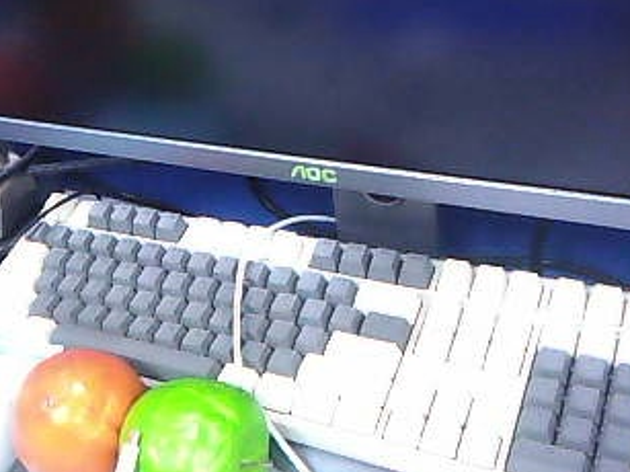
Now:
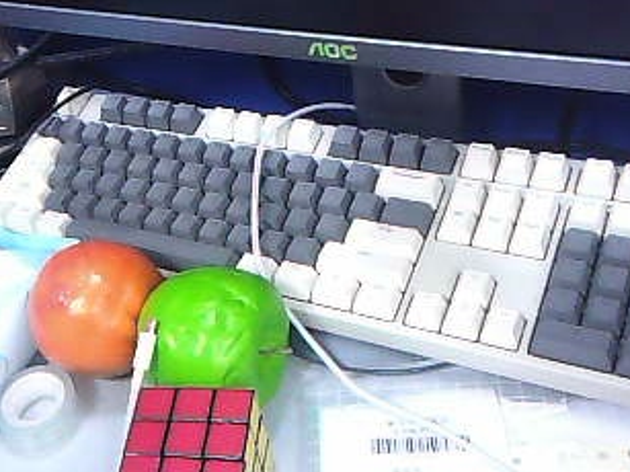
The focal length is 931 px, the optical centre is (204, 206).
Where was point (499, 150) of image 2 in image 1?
[474, 267]
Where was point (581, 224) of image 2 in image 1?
[554, 344]
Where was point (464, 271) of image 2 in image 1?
[442, 387]
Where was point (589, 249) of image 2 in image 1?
[562, 368]
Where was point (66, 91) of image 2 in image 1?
[54, 197]
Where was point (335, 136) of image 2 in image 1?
[316, 248]
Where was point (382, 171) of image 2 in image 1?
[361, 284]
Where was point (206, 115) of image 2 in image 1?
[190, 225]
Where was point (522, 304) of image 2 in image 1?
[497, 422]
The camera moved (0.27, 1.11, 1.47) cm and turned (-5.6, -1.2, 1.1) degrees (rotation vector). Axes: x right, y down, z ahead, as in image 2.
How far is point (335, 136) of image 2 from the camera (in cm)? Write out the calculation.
Same point in image 1: (316, 248)
Lens distortion: small
Without the rotation = (316, 248) rotated by (5.6, 1.2, -1.1) degrees = (336, 155)
Parallax in y = 155 - 136 = 19 px
Pixels from centre = 155 - 206 = -51 px
Depth = (focal length * move down - pixels from centre * move ahead) / parallax = (931 * 1.11 - (-51) * 1.47) / 19 = (1033.41 - (-74.97)) / 19 = 1108.38 / 19 = 58.3 cm
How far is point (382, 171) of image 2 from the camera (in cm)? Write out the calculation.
Same point in image 1: (361, 284)
Lens distortion: small
Without the rotation = (361, 284) rotated by (5.6, 1.2, -1.1) degrees = (381, 190)
Parallax in y = 190 - 171 = 19 px
Pixels from centre = 190 - 206 = -16 px
Depth = (focal length * move down - pixels from centre * move ahead) / parallax = (931 * 1.11 - (-16) * 1.47) / 19 = (1033.41 - (-23.52)) / 19 = 1056.93 / 19 = 55.6 cm
